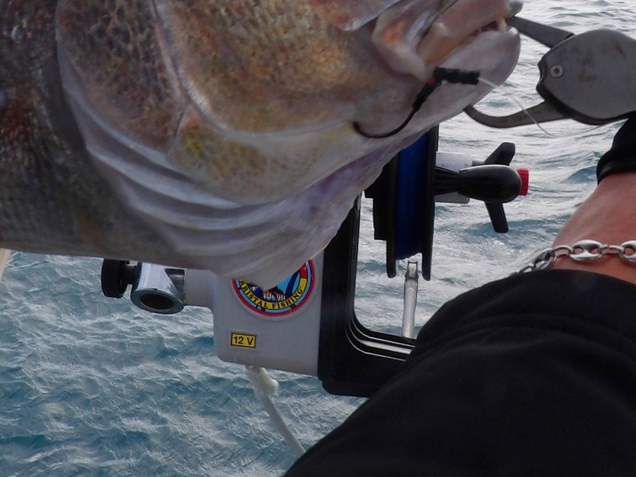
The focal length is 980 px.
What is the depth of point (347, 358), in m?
0.624
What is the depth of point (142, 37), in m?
0.337
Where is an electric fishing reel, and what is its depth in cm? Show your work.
Location: (330, 278)
Endpoints: (144, 310), (526, 179)
Span in pixels = sqrt((526 - 144)^2 + (310 - 179)^2) = 404 px
Real span: about 25.2 cm
Depth = focal length * real span / span in pixels = 980 * 25.2 / 404 = 61.1 cm
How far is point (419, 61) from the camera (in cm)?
30.7
